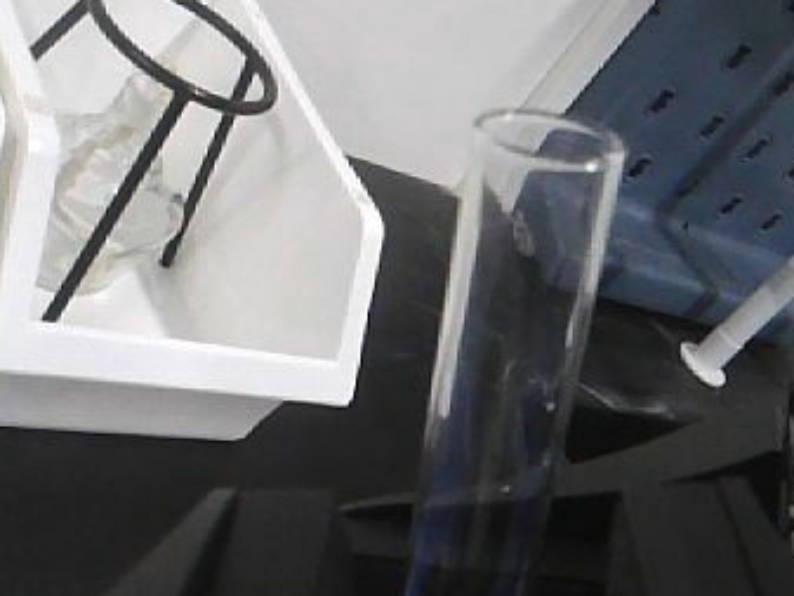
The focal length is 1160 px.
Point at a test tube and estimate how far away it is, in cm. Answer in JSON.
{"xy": [543, 175], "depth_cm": 12.3}
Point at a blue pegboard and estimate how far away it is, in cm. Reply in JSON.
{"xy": [740, 78], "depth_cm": 86.9}
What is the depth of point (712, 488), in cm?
10.4
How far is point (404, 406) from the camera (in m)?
0.600
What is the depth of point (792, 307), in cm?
102.0
